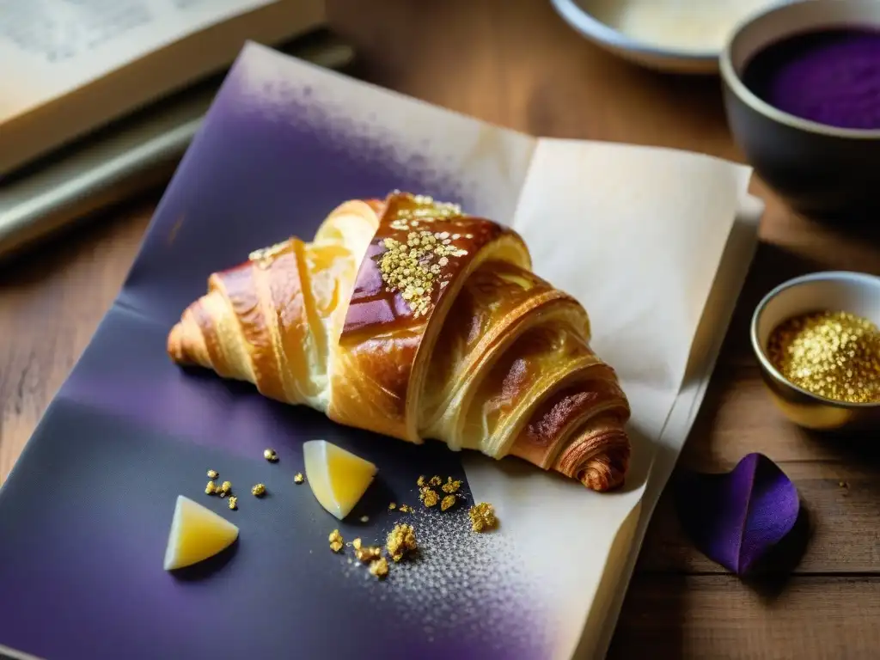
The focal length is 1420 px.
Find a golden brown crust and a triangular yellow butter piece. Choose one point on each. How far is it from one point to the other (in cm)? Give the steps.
Golden brown crust: pixel (418, 338), depth ≈ 41.7 cm
Triangular yellow butter piece: pixel (336, 476), depth ≈ 42.7 cm
Offset across the image ≈ 4.8 cm
Depth offset = 42.7 − 41.7 = 1.0 cm
Distance = √(offset across the image² + depth offset²) = √(4.8² + 1.0²) = 4.9 cm
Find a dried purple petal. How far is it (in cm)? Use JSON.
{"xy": [737, 511], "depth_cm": 41.6}
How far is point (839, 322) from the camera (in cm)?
44.0
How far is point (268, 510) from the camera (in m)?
0.43
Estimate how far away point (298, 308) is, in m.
0.44
